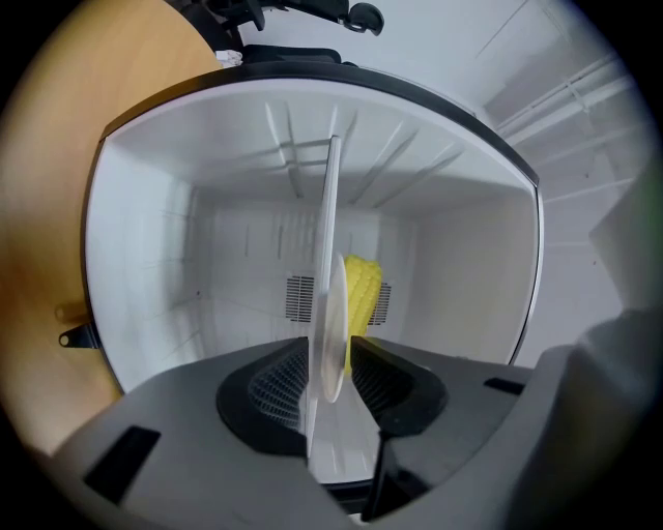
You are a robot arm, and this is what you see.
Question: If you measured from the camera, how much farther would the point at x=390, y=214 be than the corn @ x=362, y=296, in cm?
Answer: 13.8

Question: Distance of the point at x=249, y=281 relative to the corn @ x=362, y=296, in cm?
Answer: 21.1

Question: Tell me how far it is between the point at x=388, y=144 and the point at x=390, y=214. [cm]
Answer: 18.3

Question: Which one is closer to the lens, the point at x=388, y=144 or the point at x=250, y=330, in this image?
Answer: point at x=388, y=144

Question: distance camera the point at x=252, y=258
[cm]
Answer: 24.8

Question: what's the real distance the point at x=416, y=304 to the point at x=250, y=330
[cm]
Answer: 30.7

